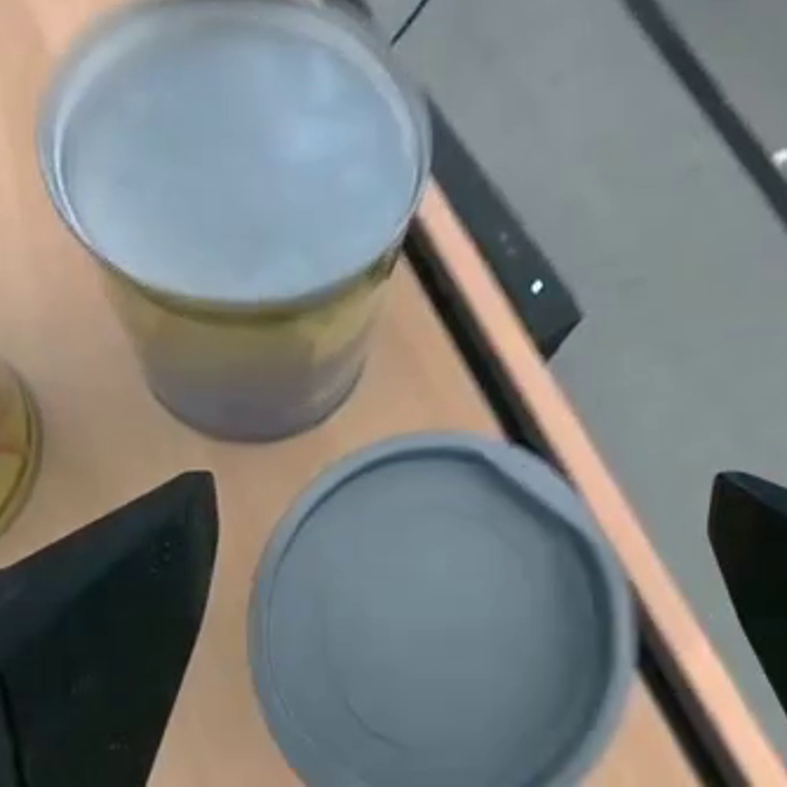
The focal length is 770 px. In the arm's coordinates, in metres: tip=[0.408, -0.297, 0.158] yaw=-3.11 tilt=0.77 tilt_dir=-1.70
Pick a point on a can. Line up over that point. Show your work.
Can: at (442, 609)
Spot straight below the gripper: (439, 533)
Gap right in the image ≈ 0.001 m
Gap up in the image ≈ -0.013 m
Image right, in the arm's axes = (cos(yaw), sin(yaw)) = (cos(-3.11), sin(-3.11)) = (-1.000, -0.032)
Image up, in the arm's axes = (-sin(yaw), cos(yaw)) = (0.032, -1.000)
Move = gap right · image right + gap up · image up = 0.001 · (-1.000, -0.032) + (-0.013) · (0.032, -1.000) = (-0.001, 0.013) m
New position = tip + move = (0.408, -0.297) + (-0.001, 0.013) = (0.407, -0.284) m
Length of the move = √((-0.001)² + 0.013²) = 0.013 m
Lined up already (within 0.02 m)? 0.013 < 0.02, so yes
